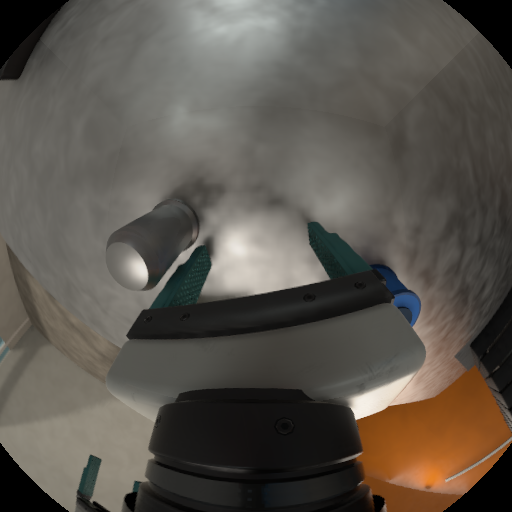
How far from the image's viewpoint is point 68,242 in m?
0.190

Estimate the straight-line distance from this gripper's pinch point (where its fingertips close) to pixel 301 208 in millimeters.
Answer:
55

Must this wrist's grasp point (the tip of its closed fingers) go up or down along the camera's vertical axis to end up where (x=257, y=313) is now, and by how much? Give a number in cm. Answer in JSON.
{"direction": "down", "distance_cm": 3.2}

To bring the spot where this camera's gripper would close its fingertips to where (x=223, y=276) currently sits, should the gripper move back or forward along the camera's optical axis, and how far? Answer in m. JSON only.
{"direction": "forward", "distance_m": 0.024}

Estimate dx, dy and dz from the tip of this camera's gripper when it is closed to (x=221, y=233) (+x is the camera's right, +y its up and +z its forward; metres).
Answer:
(-0.036, 0.011, 0.001)

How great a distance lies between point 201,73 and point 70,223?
254 mm

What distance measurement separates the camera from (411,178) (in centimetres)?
15.2

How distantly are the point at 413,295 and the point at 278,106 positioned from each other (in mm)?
227

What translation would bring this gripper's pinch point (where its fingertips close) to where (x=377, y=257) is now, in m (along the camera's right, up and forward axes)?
(0.144, -0.013, 0.012)

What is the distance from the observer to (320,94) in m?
0.123

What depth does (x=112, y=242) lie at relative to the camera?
0.317 ft

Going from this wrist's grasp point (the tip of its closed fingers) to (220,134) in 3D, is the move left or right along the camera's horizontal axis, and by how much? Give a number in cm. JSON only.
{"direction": "left", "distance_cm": 3.3}

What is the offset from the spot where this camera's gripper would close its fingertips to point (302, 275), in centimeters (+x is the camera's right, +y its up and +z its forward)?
(5.0, -3.3, 2.2)

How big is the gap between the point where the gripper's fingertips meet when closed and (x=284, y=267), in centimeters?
4.1

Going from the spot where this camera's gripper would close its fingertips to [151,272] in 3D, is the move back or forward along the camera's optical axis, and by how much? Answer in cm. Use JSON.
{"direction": "back", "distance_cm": 7.8}

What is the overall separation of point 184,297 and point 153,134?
0.155m

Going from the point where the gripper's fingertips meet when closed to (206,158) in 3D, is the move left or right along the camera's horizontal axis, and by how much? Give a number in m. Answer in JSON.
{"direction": "left", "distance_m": 0.046}

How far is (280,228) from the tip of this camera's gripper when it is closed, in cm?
2.7

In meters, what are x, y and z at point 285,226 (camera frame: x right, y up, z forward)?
(0.029, 0.029, 0.183)

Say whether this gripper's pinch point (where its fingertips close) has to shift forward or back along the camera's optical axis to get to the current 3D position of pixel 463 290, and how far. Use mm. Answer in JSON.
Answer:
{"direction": "forward", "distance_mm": 45}
